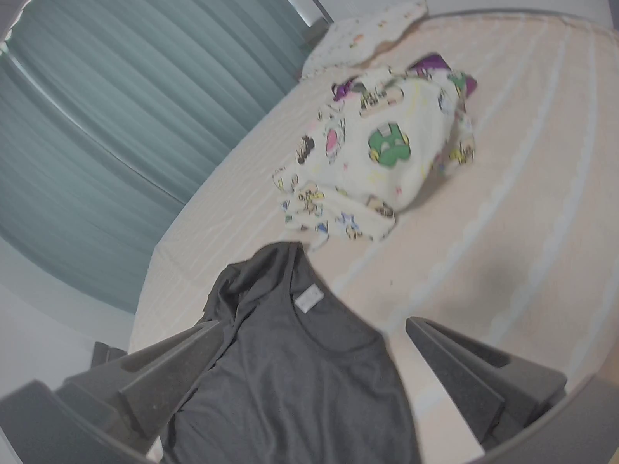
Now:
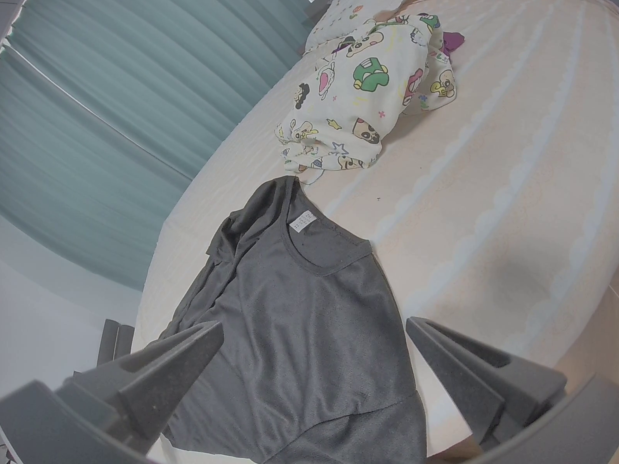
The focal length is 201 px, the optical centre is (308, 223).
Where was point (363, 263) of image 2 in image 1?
[377, 362]
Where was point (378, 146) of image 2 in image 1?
[391, 221]
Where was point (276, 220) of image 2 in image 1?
[278, 286]
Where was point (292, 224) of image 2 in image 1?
[298, 301]
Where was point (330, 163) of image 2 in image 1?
[337, 230]
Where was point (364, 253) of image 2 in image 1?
[378, 350]
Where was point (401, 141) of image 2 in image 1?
[416, 214]
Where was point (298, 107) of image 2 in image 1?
[300, 162]
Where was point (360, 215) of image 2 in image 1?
[372, 300]
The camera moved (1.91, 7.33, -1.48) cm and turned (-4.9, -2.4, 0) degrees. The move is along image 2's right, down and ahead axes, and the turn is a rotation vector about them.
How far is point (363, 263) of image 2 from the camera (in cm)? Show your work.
Match in image 1: (377, 362)
Lens distortion: too large to triangulate
Depth by eye ≈ 18.4 cm
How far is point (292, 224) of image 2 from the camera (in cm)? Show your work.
Match in image 1: (298, 301)
Lens distortion: small
Without the rotation = (298, 301) rotated by (4.9, 2.4, 0) degrees = (307, 282)
Shift in y = 282 − 224 = 58 px
Pixels from centre = 282 − 223 = 59 px
Depth = (focal length × move down − pixels from centre × move ahead) ÷ shift = (201 × 7.33 − 59 × (-1.48)) ÷ 58 = (1473.33 − (-87.32)) ÷ 58 = 1560.65 ÷ 58 = 26.9 cm
